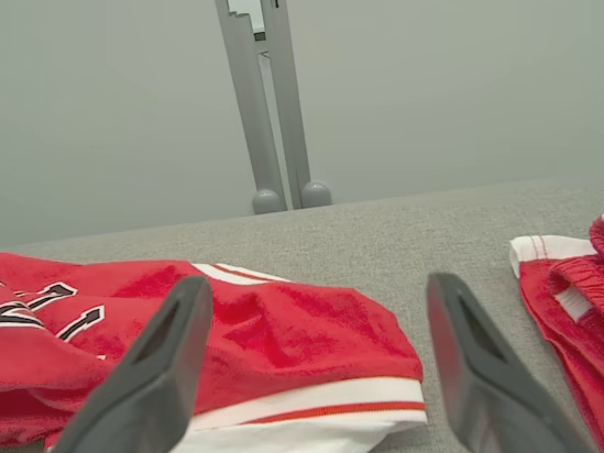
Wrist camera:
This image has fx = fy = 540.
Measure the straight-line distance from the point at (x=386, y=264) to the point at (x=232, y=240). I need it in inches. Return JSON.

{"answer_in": 4.8}

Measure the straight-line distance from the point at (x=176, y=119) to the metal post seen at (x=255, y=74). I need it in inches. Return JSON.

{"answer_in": 4.6}

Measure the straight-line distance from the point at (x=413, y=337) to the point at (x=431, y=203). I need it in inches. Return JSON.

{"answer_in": 6.5}

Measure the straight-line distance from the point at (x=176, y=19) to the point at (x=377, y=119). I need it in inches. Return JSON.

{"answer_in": 10.7}

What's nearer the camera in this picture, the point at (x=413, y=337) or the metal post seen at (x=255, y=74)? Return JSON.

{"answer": "point at (x=413, y=337)"}

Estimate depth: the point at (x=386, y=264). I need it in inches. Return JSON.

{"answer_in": 13.3}

